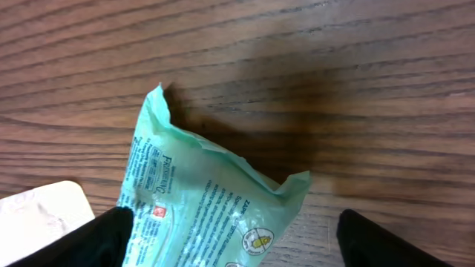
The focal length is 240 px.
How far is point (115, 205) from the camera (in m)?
0.14
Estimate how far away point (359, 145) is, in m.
0.10
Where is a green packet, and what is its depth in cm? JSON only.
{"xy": [215, 211], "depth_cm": 9.6}
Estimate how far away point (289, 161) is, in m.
0.11
